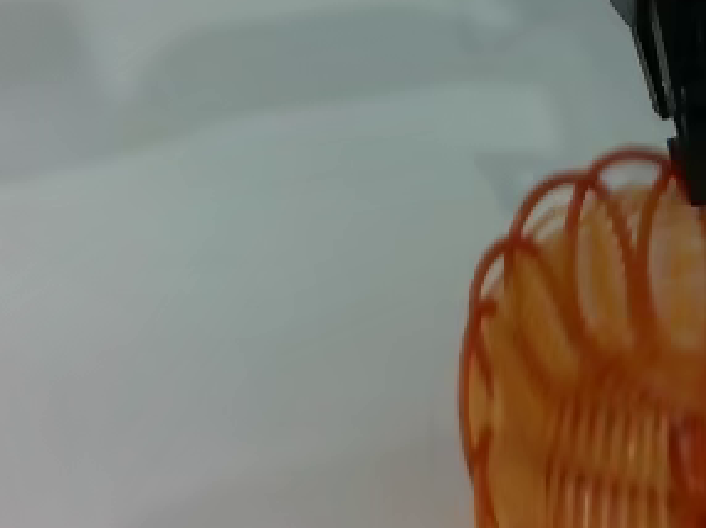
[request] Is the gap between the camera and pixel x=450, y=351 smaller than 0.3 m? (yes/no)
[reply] No.
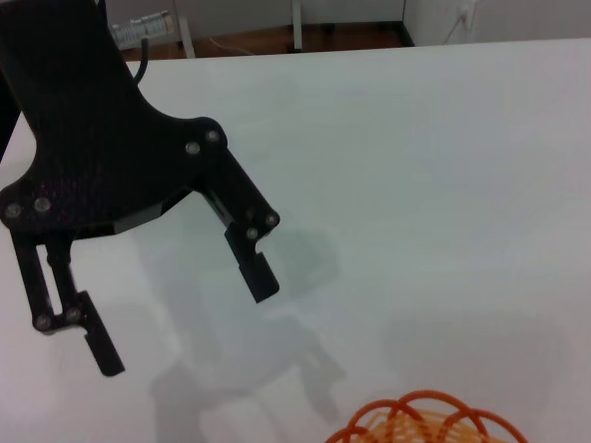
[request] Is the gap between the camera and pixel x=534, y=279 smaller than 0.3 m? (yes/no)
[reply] No.
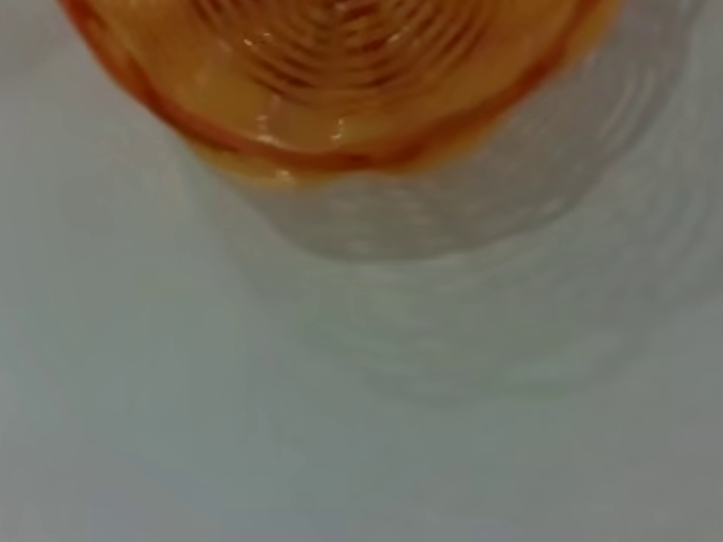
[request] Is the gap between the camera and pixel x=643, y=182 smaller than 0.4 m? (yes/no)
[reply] Yes.
